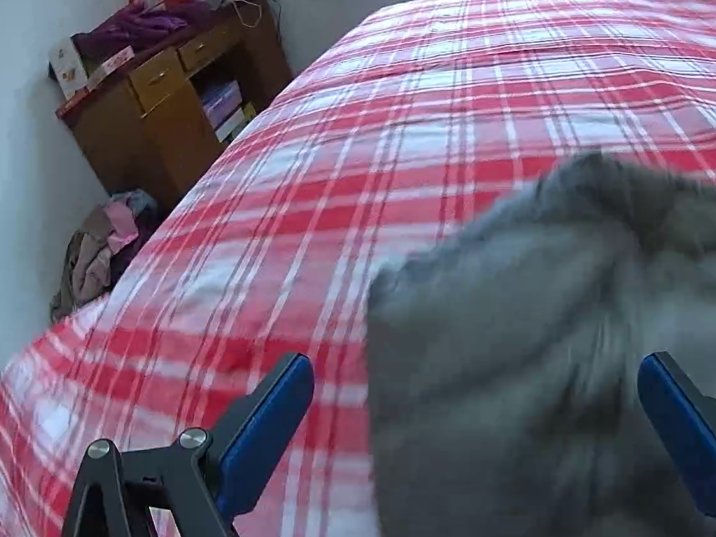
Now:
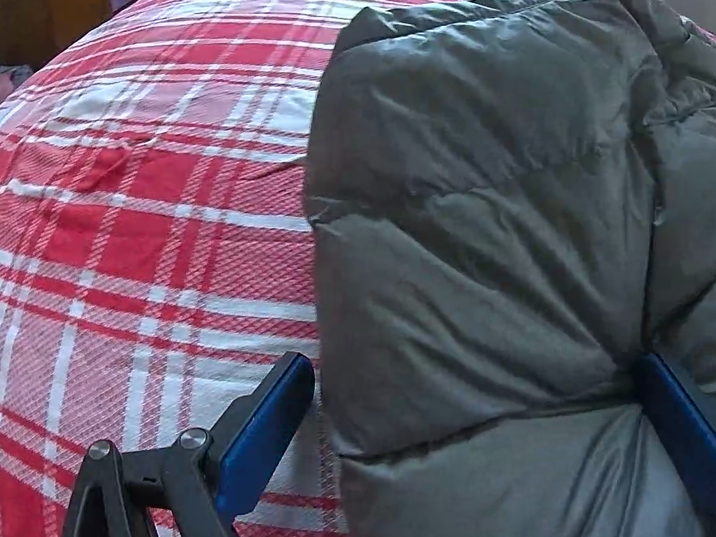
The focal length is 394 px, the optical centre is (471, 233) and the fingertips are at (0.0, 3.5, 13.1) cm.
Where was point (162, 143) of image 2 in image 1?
[276, 330]
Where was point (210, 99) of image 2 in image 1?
[309, 276]
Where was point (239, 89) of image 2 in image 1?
[332, 262]
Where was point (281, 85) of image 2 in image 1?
[366, 254]
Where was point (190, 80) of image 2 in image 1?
[289, 254]
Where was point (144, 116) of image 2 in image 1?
[257, 301]
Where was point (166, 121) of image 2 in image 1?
[276, 307]
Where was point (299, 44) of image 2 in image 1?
[377, 199]
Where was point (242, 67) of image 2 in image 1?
[331, 234]
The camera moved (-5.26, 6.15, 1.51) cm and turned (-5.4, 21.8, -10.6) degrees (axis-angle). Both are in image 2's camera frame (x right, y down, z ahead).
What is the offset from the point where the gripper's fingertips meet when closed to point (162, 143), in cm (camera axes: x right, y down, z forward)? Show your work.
In image 1: (276, 330)
Lens distortion: too large to triangulate
Depth by eye ~ 16.3 cm
Right of the camera ~ -17.1 cm
Down from the camera ~ -5.0 cm
From the fingertips = (right, down, depth) - fingertips = (-17.1, -5.0, 16.3) - (0.0, 3.5, 13.1) = (-17.1, -8.5, 3.2) cm
If I closed now, would that point be between the fingertips? no
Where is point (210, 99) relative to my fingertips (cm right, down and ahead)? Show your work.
In image 1: (309, 276)
Lens distortion: too large to triangulate
Depth by eye ~ 19.4 cm
Right of the camera ~ -16.2 cm
Down from the camera ~ -8.3 cm
From the fingertips = (right, down, depth) - fingertips = (-16.2, -8.3, 19.4) - (0.0, 3.5, 13.1) = (-16.2, -11.8, 6.3) cm
If I closed now, would that point be between the fingertips? no
